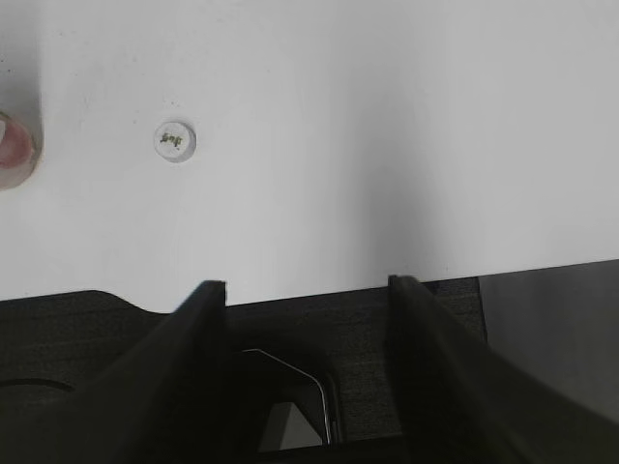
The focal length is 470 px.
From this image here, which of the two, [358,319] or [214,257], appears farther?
[358,319]

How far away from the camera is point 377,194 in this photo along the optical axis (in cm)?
34.9

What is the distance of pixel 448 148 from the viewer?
34.9 centimetres

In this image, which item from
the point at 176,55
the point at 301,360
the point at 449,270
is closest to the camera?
the point at 449,270

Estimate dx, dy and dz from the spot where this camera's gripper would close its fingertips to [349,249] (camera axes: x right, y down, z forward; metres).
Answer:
(0.029, 0.000, 0.224)

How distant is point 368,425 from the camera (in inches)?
40.19

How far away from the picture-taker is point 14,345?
1081 millimetres

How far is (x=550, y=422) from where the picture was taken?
0.063 metres

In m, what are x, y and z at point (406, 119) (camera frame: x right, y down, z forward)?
(0.071, -0.071, 0.355)

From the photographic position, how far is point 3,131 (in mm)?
332

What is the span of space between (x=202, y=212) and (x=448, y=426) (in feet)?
0.992

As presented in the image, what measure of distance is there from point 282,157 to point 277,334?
2.510ft

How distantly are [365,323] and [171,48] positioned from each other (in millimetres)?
795

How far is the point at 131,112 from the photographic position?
0.373 metres

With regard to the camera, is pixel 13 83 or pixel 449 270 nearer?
pixel 449 270

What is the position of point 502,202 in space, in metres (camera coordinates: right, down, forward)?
(0.136, -0.009, 0.341)

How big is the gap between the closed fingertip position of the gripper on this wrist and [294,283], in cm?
22.5

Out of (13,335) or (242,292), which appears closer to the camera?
(242,292)

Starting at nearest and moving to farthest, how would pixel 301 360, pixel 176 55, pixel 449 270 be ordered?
pixel 449 270 → pixel 176 55 → pixel 301 360

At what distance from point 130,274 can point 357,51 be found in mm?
240

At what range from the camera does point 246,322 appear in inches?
42.06

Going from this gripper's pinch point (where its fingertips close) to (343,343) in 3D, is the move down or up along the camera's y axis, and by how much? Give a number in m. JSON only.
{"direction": "down", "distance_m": 0.257}

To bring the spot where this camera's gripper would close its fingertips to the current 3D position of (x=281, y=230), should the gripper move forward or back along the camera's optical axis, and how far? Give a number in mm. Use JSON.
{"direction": "forward", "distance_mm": 229}

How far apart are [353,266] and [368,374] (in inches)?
29.85

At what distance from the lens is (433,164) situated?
349mm

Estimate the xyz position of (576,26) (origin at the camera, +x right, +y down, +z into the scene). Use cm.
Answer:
(19.6, -13.9, 35.3)

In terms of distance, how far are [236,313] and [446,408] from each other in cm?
103.4
